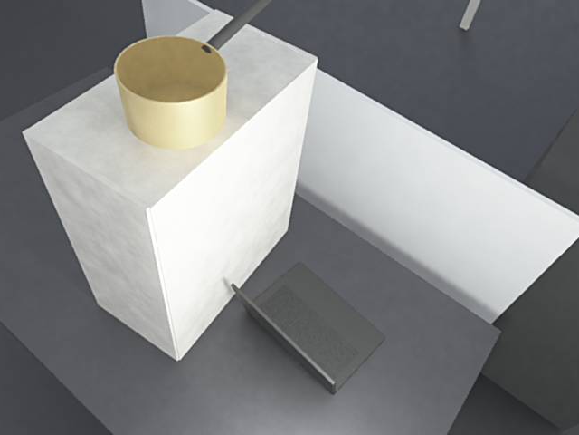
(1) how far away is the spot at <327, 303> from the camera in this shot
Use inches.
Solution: 50.6 inches
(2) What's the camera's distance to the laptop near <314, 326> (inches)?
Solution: 48.7 inches
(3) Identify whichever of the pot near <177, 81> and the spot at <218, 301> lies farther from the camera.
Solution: The spot at <218, 301>
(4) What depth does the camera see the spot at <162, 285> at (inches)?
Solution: 34.3 inches
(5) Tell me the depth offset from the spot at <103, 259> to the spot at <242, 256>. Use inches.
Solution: 8.8 inches
